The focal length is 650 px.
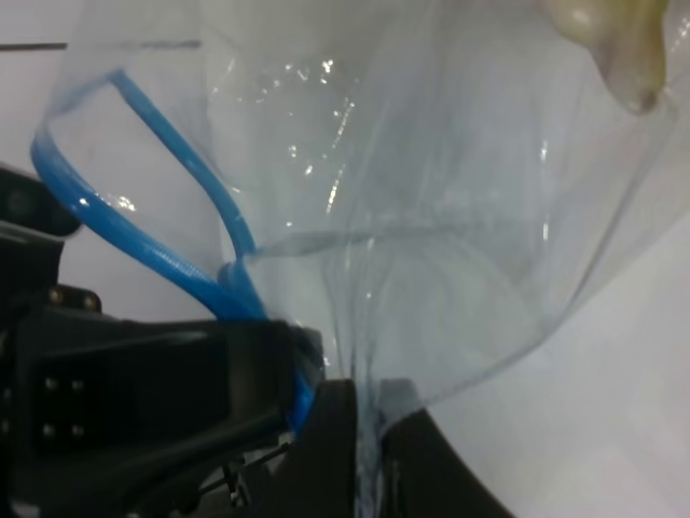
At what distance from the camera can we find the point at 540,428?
26.2 cm

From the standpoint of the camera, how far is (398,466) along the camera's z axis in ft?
0.30

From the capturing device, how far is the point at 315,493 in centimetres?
8.2

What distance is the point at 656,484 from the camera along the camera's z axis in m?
0.21

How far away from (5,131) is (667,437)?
2.069 ft

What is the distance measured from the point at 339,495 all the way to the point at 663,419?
0.519ft

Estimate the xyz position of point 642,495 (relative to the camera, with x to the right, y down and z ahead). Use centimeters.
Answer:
(9.6, 7.7, 21.7)

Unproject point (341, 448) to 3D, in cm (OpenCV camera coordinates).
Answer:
(-0.1, 2.6, 9.2)

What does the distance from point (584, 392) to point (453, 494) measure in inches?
6.62

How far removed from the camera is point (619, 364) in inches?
8.58

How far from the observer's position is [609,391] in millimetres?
223

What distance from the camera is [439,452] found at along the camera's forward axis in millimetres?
93

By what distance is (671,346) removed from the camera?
197mm

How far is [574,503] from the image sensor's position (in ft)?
0.82

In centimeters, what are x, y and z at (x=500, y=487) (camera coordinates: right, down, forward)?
(6.8, 10.1, 29.4)
